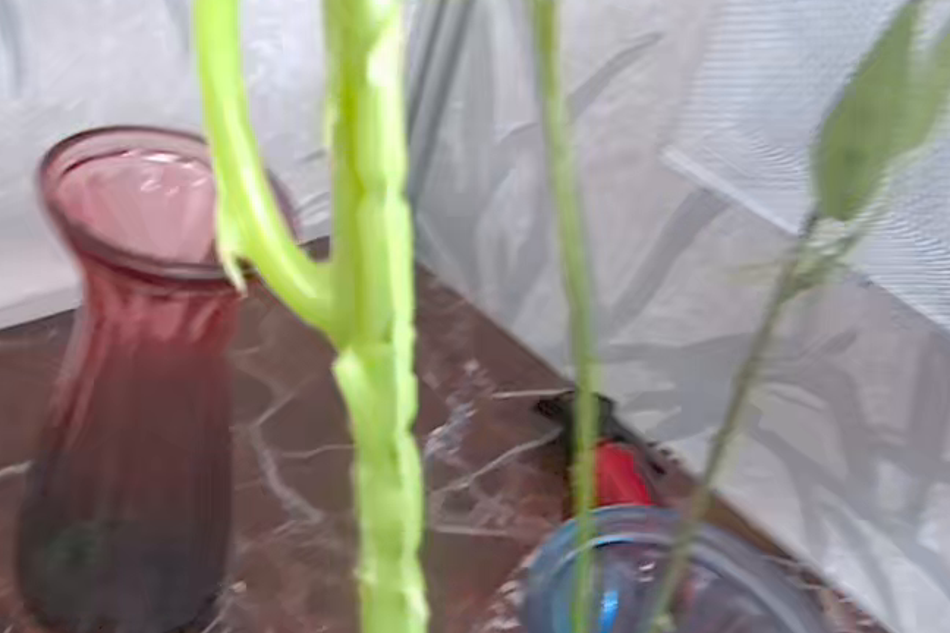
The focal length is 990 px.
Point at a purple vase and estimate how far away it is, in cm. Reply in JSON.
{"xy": [134, 466], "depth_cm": 42.3}
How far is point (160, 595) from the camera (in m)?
0.464
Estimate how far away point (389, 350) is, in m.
0.076
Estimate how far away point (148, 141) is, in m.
0.411
